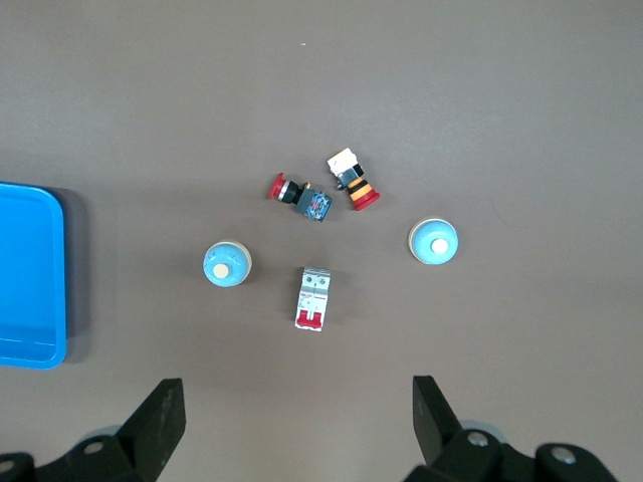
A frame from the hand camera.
Question: Tell me how far into the scene point <437, 260> sits, measured from the camera. Use cm. No need to be exact.
Answer: 51 centimeters

Question: Range to point <45, 339>? Use cm. No need to be exact.
Answer: 57 centimeters

Question: Can you tell how far point <52, 112> is from the camera? Use cm. No need to be exact.
Answer: 51 centimeters

Question: As seen in the photo, which lies farther from the camera: point <139, 359> or point <567, 455>?
Answer: Point <139, 359>

Question: Tell me the distance from the camera to point <261, 136>. Use cm. No need to be exact.
Answer: 51 centimeters

Question: Point <553, 29> is less than 20 centimeters from camera, true? Reply YES or NO.
Answer: NO

